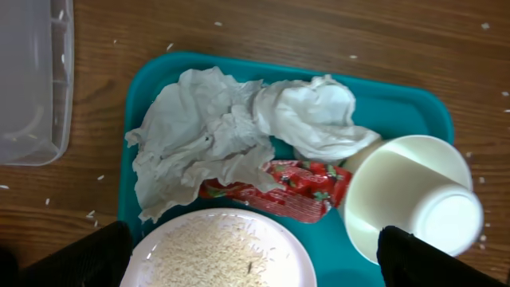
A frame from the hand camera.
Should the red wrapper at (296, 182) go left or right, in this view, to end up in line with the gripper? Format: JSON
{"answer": "left"}
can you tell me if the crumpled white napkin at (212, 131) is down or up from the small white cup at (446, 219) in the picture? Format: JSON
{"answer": "up"}
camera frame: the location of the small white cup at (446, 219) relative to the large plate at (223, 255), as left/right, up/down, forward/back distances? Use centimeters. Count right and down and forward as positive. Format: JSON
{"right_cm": 16.6, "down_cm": -5.3, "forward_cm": -6.5}
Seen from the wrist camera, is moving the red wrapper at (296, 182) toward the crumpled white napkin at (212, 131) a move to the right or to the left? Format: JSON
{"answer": "left"}
